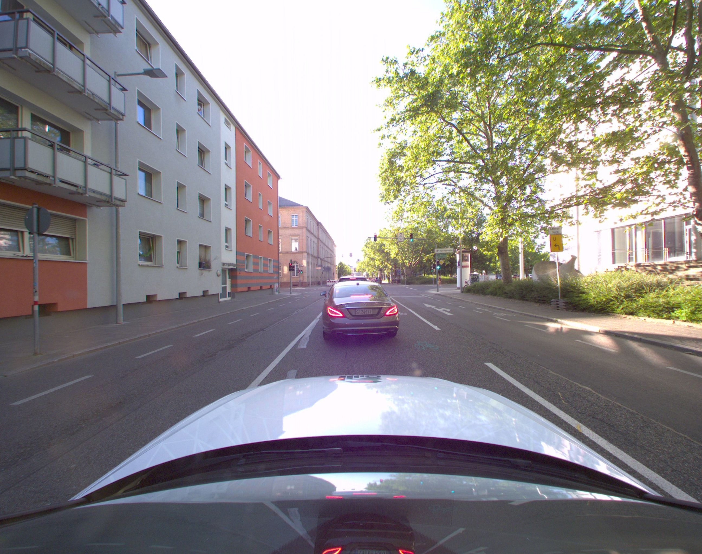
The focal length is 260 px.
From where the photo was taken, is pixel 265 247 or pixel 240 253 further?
pixel 265 247

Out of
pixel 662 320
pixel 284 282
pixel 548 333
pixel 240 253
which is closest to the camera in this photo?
pixel 548 333

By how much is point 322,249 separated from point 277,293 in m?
37.2

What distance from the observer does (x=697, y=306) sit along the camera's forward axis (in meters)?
6.81

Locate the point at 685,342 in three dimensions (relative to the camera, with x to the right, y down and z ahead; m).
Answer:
(7.14, 1.44, 5.70)

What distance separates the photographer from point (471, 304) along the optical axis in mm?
14447

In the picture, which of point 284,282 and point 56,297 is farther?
point 284,282

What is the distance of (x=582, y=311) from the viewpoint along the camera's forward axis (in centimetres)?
1017

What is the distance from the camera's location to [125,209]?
9658 mm

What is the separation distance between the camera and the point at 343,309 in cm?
576

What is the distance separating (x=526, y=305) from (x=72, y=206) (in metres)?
17.8

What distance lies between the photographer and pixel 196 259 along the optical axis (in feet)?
45.0

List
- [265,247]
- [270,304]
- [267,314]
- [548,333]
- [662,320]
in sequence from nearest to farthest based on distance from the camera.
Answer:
[548,333] → [662,320] → [267,314] → [270,304] → [265,247]

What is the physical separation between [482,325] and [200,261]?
1393 centimetres

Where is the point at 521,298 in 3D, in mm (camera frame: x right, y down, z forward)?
(9137, 1268, 14474)

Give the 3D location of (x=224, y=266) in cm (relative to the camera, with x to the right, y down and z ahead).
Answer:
(-838, -58, 1673)

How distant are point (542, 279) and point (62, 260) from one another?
61.5 feet

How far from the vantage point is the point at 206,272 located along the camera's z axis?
48.0 ft

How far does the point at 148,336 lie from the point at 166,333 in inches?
18.2

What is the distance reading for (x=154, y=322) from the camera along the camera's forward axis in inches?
375

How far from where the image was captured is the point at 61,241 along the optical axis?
26.8 feet

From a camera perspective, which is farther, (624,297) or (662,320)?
(624,297)

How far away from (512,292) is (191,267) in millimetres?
17640
